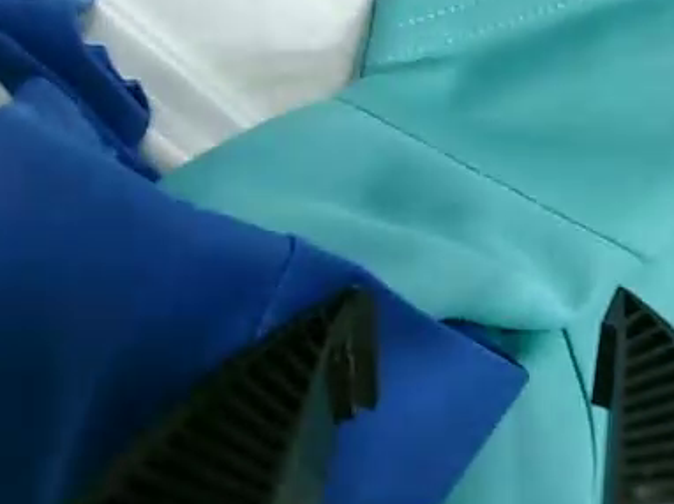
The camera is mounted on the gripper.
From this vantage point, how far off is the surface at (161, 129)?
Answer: around 19.1 centimeters
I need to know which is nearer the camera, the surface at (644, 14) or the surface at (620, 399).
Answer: the surface at (620, 399)
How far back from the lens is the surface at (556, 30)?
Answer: around 16.4 centimeters
